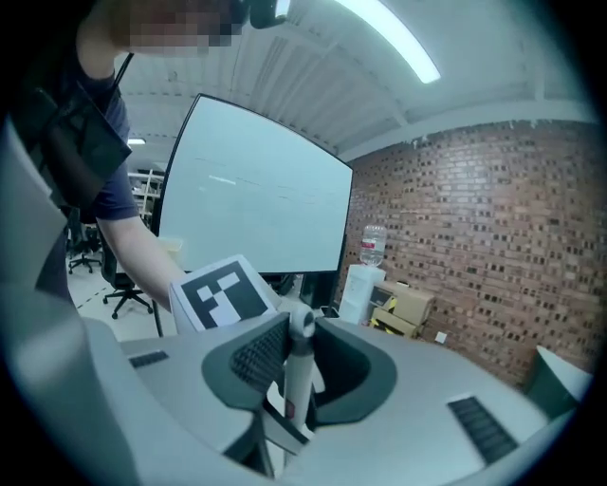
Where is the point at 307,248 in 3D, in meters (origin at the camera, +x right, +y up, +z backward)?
(0.045, -0.056, -0.945)

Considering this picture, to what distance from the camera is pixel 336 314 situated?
156.4 centimetres

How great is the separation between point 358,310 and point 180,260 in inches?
59.86

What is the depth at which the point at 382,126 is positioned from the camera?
164.7 centimetres

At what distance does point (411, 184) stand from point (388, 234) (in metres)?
0.65

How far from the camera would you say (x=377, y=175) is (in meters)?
1.75

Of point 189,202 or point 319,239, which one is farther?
point 319,239

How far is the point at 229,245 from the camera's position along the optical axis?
65.7cm

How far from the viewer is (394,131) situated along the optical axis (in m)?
1.50

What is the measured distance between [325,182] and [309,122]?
1.89 meters

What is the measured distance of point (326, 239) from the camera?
103.7 centimetres

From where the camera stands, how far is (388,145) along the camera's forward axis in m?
1.58

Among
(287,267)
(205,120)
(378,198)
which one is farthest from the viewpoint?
(378,198)

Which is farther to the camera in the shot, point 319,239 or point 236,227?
point 319,239

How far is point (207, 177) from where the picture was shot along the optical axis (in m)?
0.55

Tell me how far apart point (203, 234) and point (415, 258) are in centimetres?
176.6

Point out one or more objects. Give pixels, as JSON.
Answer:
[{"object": "thin white rod", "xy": [300, 337]}]

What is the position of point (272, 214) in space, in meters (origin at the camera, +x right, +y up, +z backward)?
(-0.156, 0.137, -0.769)
